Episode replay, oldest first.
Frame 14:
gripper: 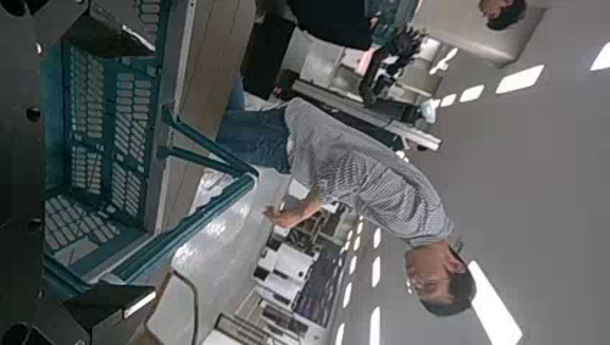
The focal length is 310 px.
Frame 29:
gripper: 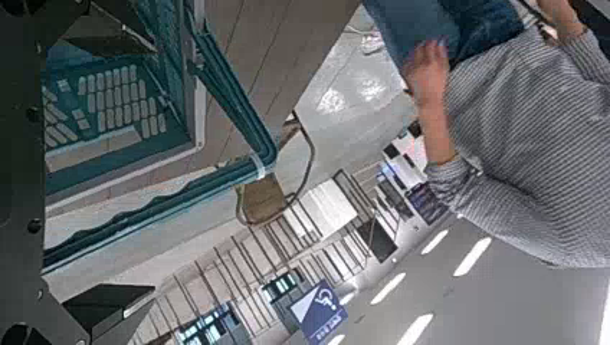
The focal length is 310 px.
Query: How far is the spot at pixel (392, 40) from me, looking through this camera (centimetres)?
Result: 85.2 centimeters.
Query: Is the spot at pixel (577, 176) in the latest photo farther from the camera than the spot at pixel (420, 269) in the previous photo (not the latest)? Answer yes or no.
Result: No.
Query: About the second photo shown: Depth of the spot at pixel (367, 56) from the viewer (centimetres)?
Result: 270.1 centimeters.
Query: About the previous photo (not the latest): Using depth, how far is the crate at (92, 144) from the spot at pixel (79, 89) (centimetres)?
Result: 6.7 centimeters.
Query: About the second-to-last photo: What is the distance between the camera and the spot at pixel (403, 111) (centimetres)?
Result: 215.9 centimeters.
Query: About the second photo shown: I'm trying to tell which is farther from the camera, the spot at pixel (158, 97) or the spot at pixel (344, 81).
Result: The spot at pixel (344, 81).
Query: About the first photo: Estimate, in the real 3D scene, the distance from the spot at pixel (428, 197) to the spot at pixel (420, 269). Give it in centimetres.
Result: 27.5 centimeters.
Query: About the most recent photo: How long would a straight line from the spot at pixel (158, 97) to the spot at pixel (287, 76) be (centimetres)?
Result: 33.5 centimeters.
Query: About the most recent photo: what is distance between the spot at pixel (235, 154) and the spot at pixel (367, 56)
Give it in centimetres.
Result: 222.6 centimeters.
